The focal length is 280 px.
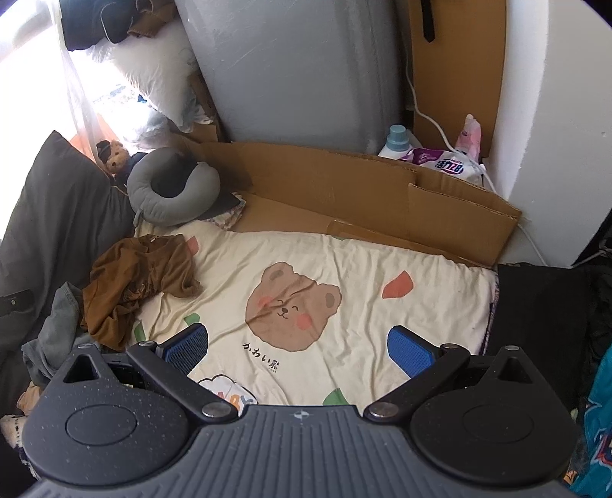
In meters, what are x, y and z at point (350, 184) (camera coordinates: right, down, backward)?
(0.103, -0.178, -0.647)

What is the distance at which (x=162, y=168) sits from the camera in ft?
2.511

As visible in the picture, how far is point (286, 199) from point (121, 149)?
57.3 cm

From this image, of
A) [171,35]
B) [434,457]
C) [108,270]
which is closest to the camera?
[434,457]

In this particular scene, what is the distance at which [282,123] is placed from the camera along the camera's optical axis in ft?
2.115

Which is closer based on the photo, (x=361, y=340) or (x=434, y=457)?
(x=434, y=457)

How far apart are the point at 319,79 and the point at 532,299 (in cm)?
59.9

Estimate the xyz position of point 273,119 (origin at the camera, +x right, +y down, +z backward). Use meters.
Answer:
(-0.079, -0.348, -0.644)

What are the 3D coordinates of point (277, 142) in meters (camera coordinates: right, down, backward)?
(-0.073, -0.309, -0.701)

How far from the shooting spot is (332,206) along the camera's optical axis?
74.8cm

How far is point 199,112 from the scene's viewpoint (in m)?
0.694

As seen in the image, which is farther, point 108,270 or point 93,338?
point 108,270

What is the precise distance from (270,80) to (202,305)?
559 millimetres

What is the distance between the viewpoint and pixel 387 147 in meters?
0.619

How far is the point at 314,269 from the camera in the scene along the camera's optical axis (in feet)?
2.212

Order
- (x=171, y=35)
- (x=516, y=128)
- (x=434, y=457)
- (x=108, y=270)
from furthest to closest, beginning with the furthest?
(x=108, y=270), (x=171, y=35), (x=516, y=128), (x=434, y=457)

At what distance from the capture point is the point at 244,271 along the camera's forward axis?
70.9cm

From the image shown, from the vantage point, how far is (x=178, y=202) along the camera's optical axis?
0.733 meters

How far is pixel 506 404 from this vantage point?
0.050m

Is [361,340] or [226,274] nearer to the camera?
[361,340]

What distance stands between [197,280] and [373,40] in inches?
27.99

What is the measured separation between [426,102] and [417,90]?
38 mm

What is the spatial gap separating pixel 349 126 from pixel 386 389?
0.547m
